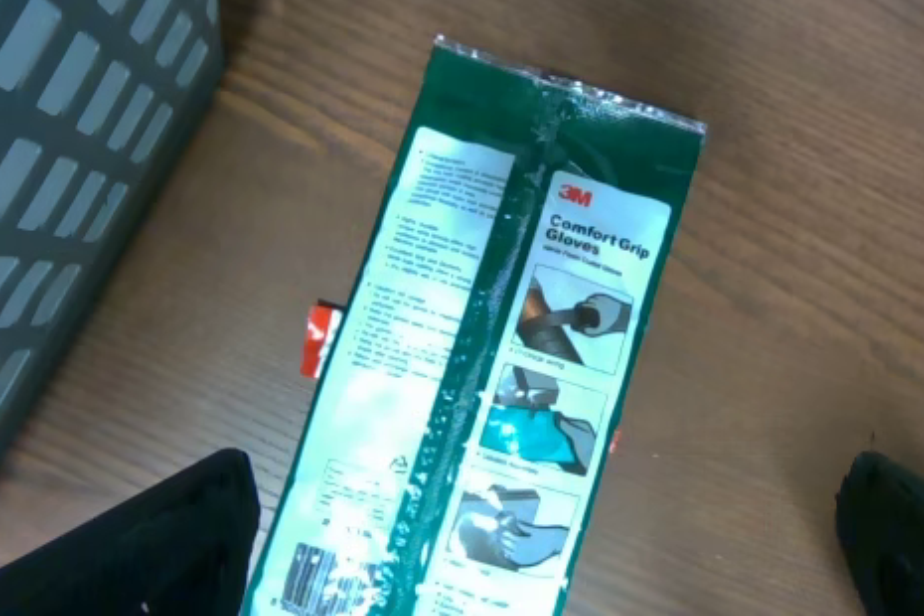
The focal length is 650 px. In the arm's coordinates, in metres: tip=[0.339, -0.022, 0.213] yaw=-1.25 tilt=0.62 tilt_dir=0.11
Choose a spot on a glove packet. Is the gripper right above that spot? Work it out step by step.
Glove packet: at (497, 358)
Where the gripper would land: (475, 401)
Error right in the image: about 0.009 m
Error up in the image: about 0.019 m
Image right, in the arm's axes = (cos(yaw), sin(yaw)) = (cos(-1.25), sin(-1.25)) = (0.315, -0.949)
Image up, in the arm's axes = (-sin(yaw), cos(yaw)) = (0.949, 0.315)
Move = error right * image right + error up * image up = 0.009 * (0.315, -0.949) + 0.019 * (0.949, 0.315) = (0.021, -0.003) m
New position = tip + move = (0.339, -0.022) + (0.021, -0.003) = (0.360, -0.025) m
Length of the move = sqrt(0.021^2 + (-0.003)^2) = 0.021 m
Lined up (within 0.02 m)? 0.021 >= 0.02, so no
